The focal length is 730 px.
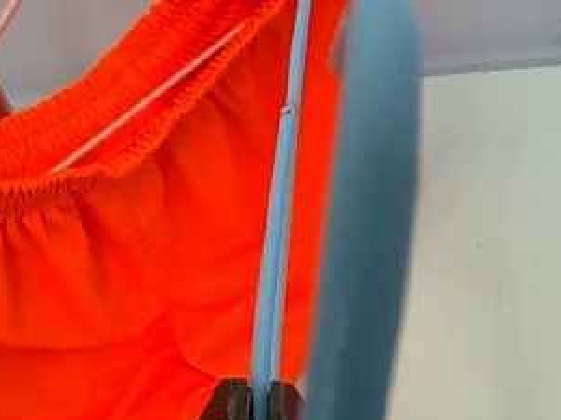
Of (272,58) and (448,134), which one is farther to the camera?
(448,134)

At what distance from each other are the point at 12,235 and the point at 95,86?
4.00 inches

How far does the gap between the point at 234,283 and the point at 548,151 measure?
359mm

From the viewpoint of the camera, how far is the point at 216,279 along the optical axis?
57.1 cm

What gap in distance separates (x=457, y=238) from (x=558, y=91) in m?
0.214

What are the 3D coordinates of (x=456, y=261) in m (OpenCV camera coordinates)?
(0.162, 0.048, 0.674)

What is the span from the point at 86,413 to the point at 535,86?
0.560m

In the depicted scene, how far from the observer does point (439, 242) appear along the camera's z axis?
686 mm

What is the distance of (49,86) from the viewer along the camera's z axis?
0.813 meters

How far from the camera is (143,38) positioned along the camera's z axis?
43.5 centimetres

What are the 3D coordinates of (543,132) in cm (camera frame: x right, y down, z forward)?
(26.4, -7.6, 75.1)

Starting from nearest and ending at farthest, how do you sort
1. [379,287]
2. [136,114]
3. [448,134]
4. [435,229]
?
[379,287], [136,114], [435,229], [448,134]

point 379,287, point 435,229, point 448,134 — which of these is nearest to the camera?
point 379,287

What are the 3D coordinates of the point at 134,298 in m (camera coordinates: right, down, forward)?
(-0.104, 0.063, 0.514)

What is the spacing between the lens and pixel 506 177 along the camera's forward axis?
2.372 ft

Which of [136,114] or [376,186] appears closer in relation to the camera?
[376,186]

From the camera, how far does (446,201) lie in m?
0.712

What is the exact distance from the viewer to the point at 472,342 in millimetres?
626

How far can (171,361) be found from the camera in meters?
0.600

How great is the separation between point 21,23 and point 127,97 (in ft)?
1.205

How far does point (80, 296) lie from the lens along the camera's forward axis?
45.7 cm

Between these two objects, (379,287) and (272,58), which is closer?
(379,287)

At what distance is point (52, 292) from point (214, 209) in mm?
126
